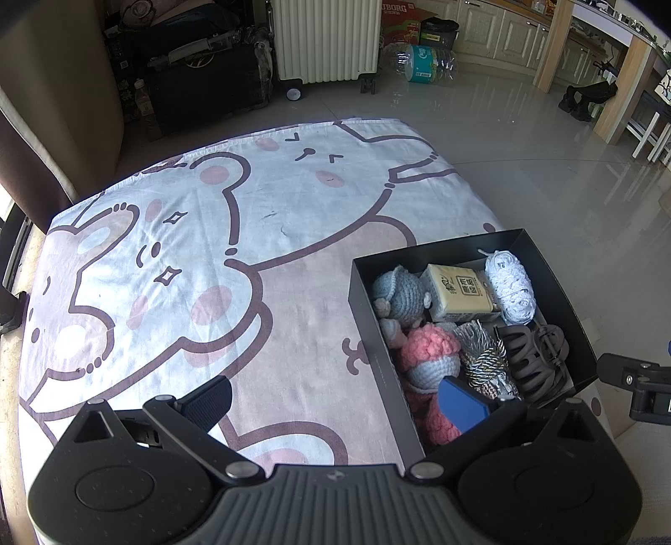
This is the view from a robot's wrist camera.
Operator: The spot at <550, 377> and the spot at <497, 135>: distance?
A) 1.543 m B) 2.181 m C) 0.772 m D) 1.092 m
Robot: D
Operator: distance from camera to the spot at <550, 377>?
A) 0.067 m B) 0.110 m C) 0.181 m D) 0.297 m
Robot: D
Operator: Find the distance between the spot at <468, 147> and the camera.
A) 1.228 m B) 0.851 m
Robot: B
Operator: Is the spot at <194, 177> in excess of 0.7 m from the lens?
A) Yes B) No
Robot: B
